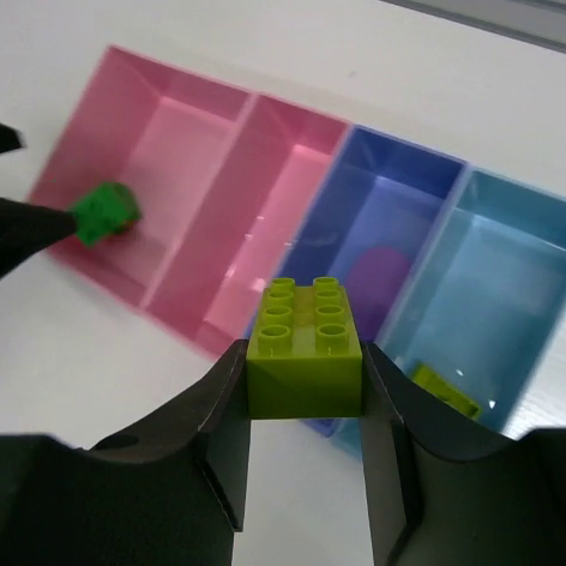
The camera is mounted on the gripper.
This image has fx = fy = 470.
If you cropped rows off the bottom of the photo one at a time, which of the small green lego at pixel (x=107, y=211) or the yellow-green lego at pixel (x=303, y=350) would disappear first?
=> the yellow-green lego
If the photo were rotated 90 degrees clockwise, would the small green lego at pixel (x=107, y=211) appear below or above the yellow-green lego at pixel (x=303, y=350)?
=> above
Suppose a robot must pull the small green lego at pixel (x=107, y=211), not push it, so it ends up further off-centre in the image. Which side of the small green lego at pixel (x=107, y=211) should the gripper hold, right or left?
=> left
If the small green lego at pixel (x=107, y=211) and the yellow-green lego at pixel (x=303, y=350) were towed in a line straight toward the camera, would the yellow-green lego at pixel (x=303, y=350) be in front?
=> yes
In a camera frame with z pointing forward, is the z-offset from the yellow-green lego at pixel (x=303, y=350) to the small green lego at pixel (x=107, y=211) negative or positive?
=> positive
